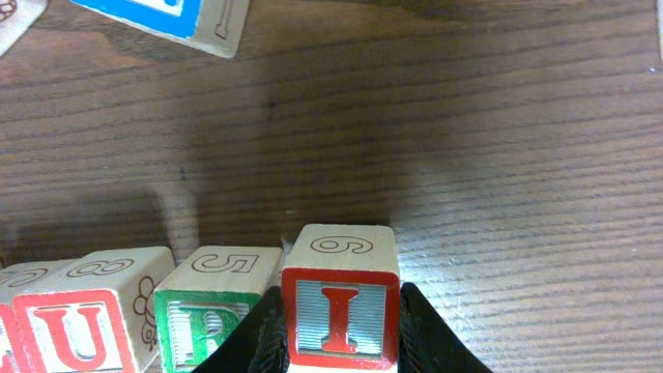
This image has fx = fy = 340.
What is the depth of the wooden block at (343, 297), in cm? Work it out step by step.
True size ≈ 2.9 cm
Edge pixels: (283, 297), (399, 297)
Apparent size = 399 - 283 = 116 px
Depth = focal length × true size / apparent size = 340 × 2.9 / 116 = 8.5 cm
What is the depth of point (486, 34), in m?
0.100
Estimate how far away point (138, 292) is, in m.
0.099
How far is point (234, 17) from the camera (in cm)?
9.3
